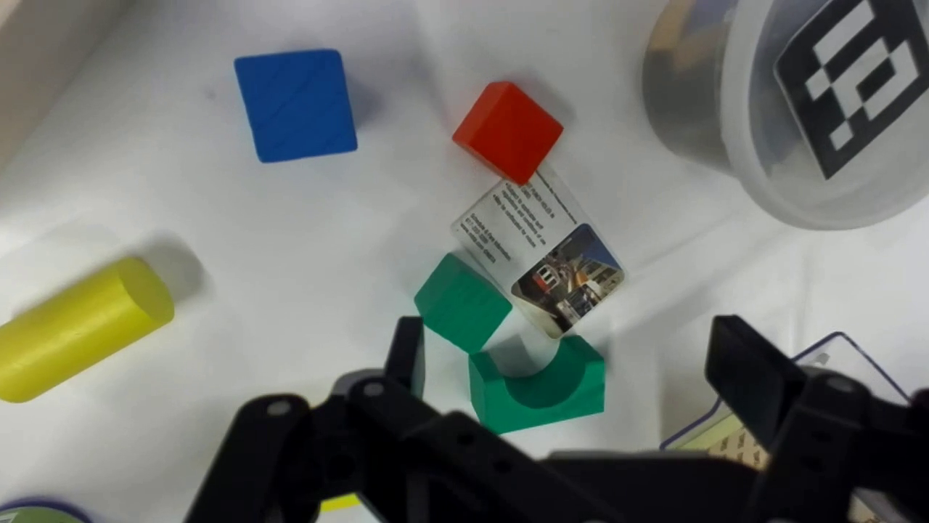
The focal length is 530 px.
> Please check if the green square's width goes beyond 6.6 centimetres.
nope
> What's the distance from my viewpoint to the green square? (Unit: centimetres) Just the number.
22
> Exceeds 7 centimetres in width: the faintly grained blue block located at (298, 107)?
nope
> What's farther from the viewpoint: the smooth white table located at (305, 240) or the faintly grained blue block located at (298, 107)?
smooth white table
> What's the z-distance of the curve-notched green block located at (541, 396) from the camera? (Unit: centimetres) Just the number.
26
